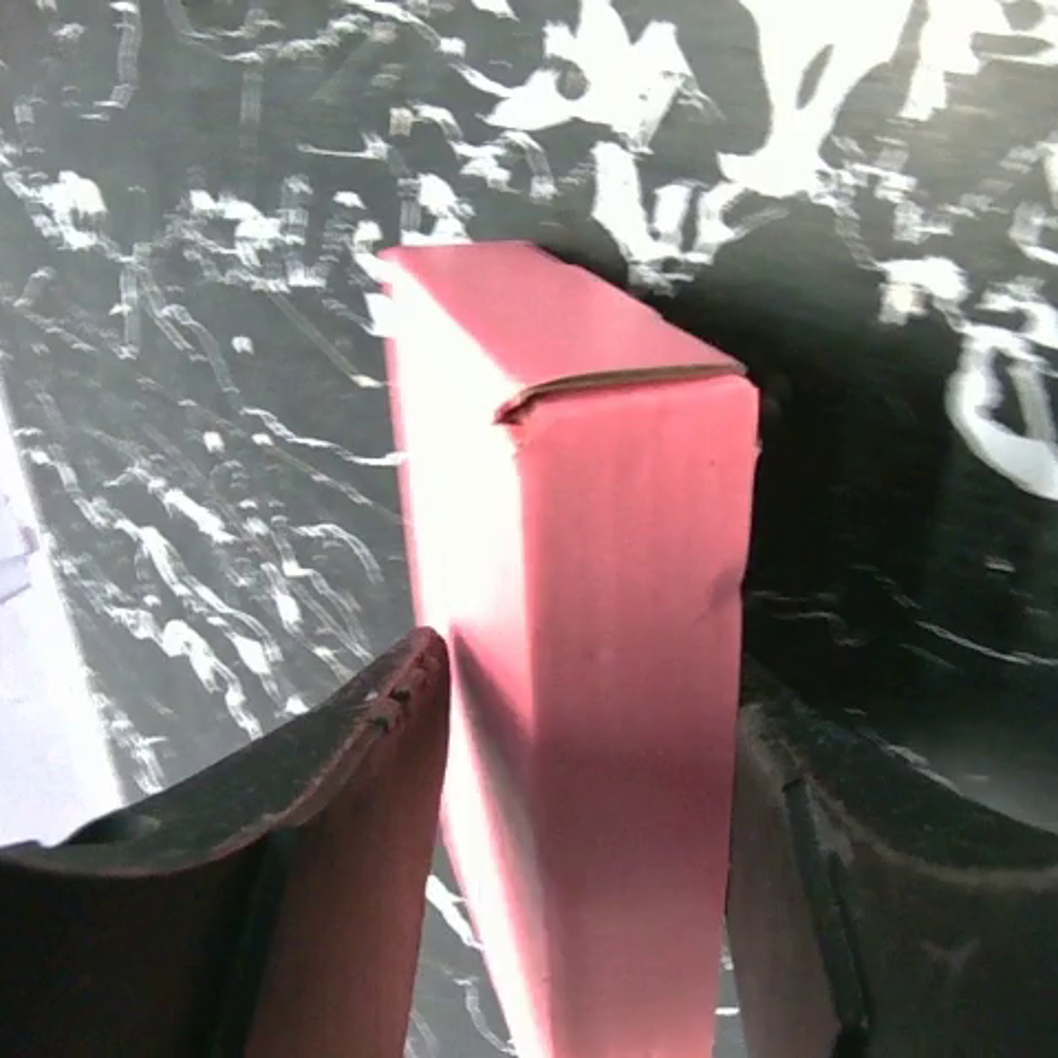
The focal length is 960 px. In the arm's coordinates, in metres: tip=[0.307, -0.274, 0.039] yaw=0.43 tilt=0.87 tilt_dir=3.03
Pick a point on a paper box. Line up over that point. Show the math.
Paper box: at (596, 552)
Spot straight below the gripper: (571, 651)
Error right in the picture ~ 0.029 m
Error up in the picture ~ 0.037 m
Picture right, in the arm's axes = (cos(yaw), sin(yaw)) = (cos(0.43), sin(0.43)) = (0.909, 0.417)
Picture up, in the arm's axes = (-sin(yaw), cos(yaw)) = (-0.417, 0.909)
Move = error right * picture right + error up * picture up = 0.029 * (0.909, 0.417) + 0.037 * (-0.417, 0.909) = (0.011, 0.046) m
Goal = tip + move = (0.307, -0.274) + (0.011, 0.046) = (0.318, -0.228) m
Distance to move = sqrt(0.011**2 + 0.046**2) = 0.047 m
Lined up to begin with (within 0.02 m)? 0.047 >= 0.02, so no
